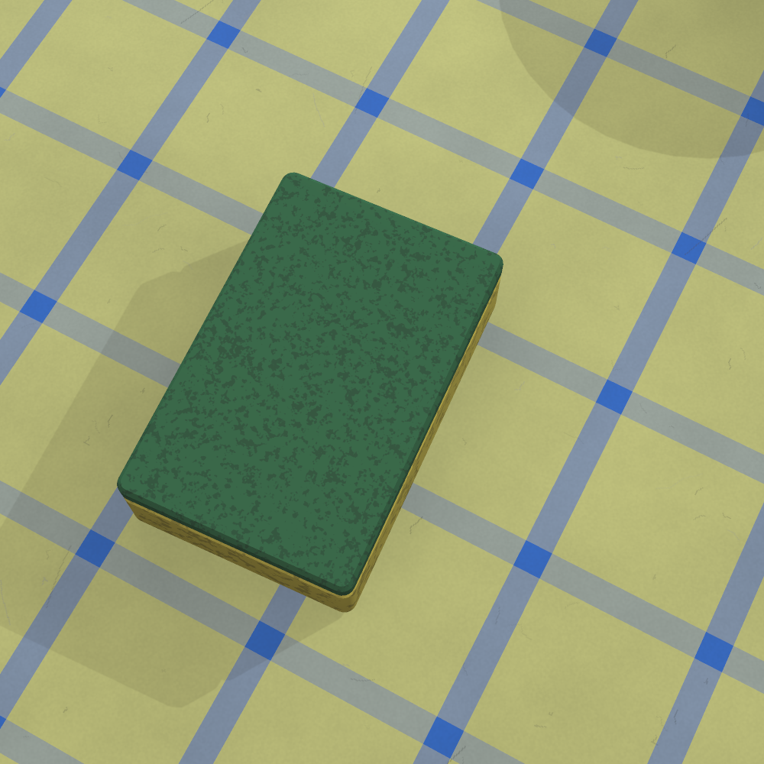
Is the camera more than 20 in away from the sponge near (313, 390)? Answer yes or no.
No
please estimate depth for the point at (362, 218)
13.0 in
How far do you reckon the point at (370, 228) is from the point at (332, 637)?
3.9 in
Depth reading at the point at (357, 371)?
12.5 in
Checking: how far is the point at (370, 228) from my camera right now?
13.0 in
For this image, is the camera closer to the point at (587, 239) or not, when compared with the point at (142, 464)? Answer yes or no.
No
